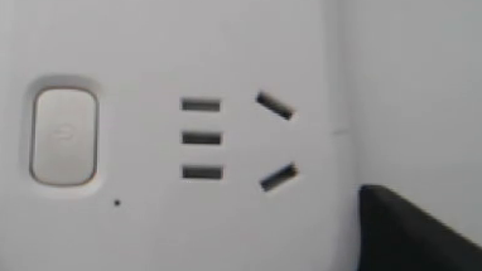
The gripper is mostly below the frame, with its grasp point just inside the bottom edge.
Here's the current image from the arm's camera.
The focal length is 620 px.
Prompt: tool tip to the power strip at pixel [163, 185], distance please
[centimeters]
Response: The power strip at pixel [163, 185] lies roughly 2.0 centimeters from the fingertips.

